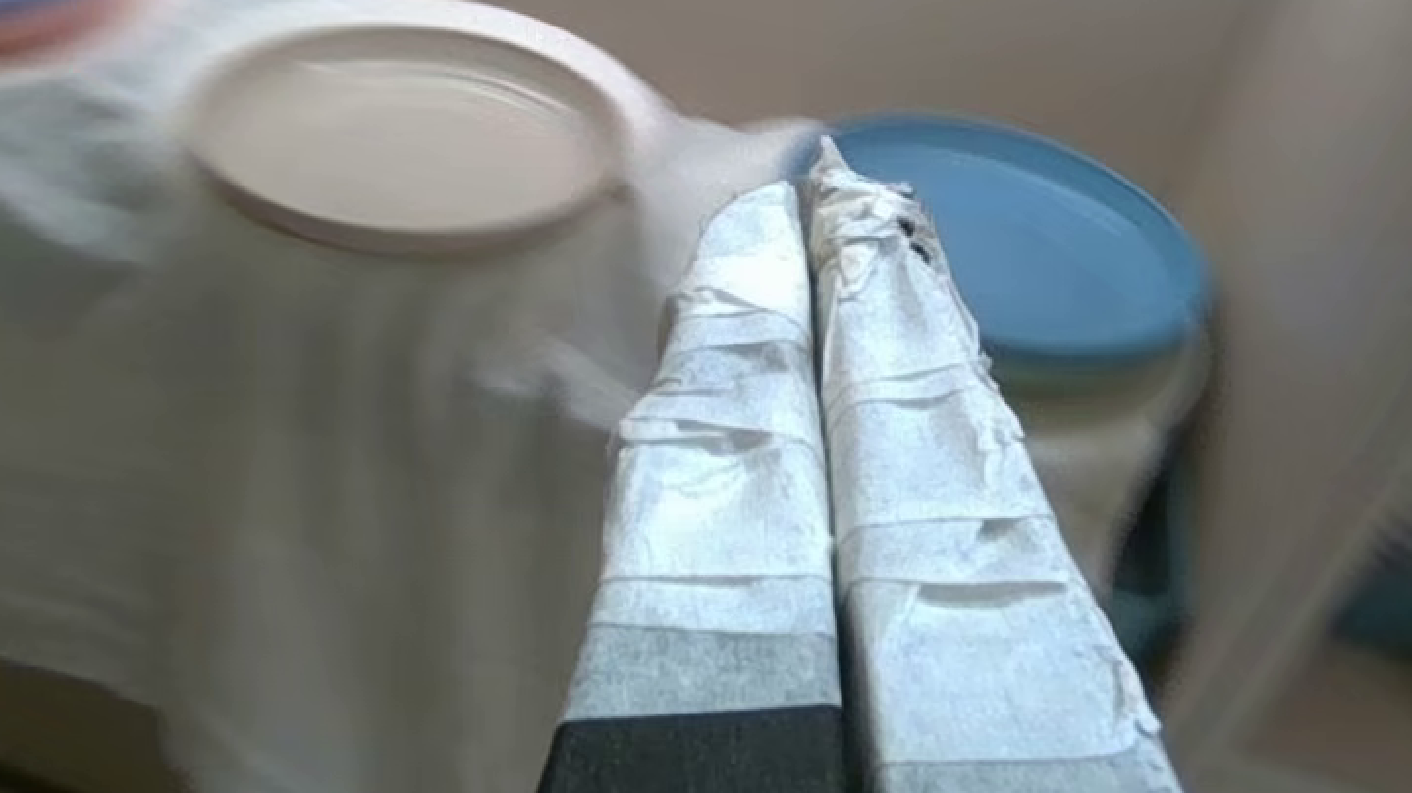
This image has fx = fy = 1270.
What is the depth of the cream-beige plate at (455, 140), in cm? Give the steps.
Actual size ≈ 20.0 cm
Opposite edges: (185, 140), (625, 140)
Apparent size = 625 − 185 = 440 px
Depth = focal length × actual size / apparent size = 1270 × 20.0 / 440 = 57.7 cm
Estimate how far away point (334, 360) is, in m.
0.53
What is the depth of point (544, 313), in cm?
54.1
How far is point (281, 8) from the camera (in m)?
0.68
